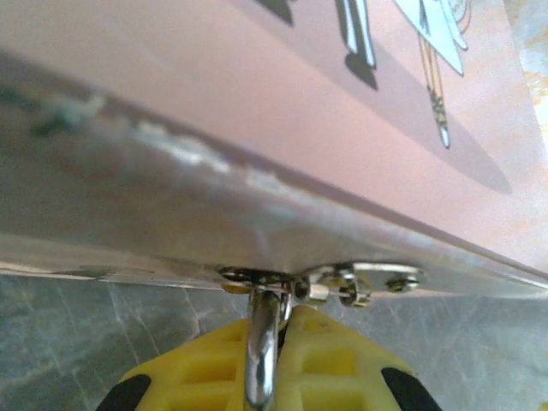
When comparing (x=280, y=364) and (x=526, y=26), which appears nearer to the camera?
(x=280, y=364)

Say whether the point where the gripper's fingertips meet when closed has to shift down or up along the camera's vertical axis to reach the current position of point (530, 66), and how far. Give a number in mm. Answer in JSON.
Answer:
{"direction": "up", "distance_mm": 264}

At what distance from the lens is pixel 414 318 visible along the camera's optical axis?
0.655 feet

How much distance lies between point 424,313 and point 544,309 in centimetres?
28.6

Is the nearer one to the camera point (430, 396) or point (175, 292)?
point (430, 396)

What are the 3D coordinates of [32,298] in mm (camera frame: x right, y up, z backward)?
(-60, -23, -85)

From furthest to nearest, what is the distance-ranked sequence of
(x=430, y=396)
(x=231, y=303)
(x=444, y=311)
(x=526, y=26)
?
(x=526, y=26), (x=444, y=311), (x=231, y=303), (x=430, y=396)

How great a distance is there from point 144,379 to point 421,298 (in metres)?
0.192

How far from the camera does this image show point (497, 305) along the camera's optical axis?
0.959ft

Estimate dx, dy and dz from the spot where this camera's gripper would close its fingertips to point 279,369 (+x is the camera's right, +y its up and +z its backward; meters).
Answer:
(0.001, 0.004, 0.030)

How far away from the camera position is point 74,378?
0.086 meters

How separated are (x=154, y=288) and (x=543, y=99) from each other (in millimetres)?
666

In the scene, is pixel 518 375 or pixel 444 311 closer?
pixel 444 311

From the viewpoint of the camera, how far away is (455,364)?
21.8 cm

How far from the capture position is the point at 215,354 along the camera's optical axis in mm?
71

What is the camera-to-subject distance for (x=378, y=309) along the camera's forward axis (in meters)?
0.178

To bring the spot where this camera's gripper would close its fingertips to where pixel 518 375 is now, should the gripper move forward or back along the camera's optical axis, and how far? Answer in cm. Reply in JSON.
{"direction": "forward", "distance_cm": 18.8}

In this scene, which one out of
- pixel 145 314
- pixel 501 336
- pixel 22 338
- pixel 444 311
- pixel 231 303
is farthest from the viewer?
pixel 501 336

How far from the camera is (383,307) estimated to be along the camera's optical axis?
182 mm

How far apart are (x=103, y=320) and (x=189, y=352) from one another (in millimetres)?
38

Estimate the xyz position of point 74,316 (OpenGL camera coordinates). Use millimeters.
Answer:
(-52, -30, -90)

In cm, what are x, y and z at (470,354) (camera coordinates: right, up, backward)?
(14.2, -10.5, -23.5)

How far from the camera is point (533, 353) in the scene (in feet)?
1.045

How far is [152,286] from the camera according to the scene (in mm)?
105

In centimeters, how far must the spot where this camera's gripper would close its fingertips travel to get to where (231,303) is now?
3.2
